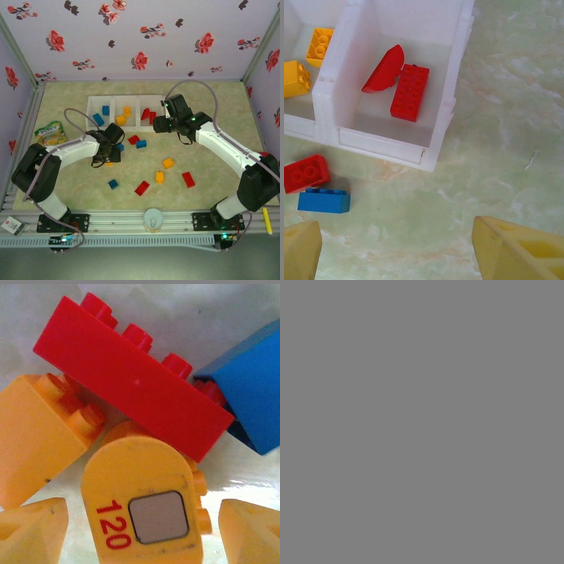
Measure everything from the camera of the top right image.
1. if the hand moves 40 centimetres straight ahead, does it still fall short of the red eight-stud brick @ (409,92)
Nope
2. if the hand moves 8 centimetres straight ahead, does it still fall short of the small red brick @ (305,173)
Yep
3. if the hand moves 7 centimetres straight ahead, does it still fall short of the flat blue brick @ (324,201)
Yep
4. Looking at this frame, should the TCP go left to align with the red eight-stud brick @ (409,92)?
Nope
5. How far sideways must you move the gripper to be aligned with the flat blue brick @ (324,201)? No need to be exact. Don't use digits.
Left by seven centimetres
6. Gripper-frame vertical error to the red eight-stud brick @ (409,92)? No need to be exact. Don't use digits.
Up by one centimetre
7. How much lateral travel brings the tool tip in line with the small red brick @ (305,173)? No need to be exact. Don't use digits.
Left by ten centimetres
